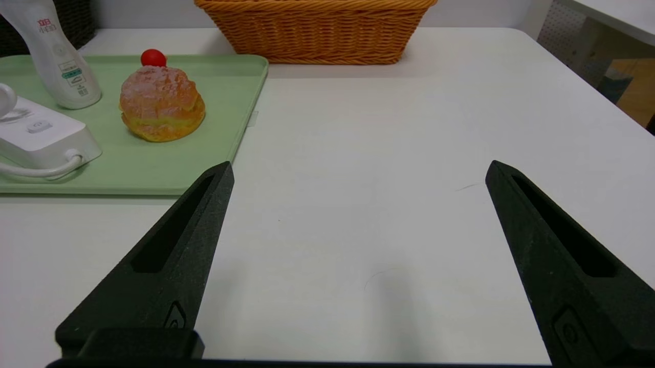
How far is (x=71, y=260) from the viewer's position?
0.219 m

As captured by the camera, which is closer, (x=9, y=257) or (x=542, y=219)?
(x=542, y=219)

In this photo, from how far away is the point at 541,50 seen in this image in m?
0.483

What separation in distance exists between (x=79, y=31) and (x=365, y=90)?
18.31 inches

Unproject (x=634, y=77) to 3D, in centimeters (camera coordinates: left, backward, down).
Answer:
(-135.5, -146.8, -48.5)

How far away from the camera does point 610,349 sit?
0.202 feet

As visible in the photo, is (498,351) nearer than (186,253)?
No

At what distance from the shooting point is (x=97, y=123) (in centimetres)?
34.1

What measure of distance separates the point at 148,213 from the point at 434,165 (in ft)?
0.771

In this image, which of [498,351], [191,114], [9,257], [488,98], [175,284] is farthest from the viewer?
[488,98]

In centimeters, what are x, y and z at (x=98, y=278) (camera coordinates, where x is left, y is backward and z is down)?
(14.7, -20.9, 5.9)

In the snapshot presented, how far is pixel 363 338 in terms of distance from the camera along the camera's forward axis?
0.180 meters

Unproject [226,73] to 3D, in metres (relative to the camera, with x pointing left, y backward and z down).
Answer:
(0.133, -0.426, -0.145)

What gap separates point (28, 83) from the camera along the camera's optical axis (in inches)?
16.13

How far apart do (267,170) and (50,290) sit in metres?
0.165

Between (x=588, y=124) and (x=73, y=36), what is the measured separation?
69.6cm

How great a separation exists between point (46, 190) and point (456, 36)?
0.561m

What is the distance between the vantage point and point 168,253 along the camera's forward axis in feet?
0.272

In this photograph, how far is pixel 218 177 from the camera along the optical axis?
0.106 metres

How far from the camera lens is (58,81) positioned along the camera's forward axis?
1.117 ft

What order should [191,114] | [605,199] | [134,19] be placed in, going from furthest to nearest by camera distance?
[134,19]
[191,114]
[605,199]

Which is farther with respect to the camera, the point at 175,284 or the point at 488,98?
the point at 488,98

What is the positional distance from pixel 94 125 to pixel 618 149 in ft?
1.674
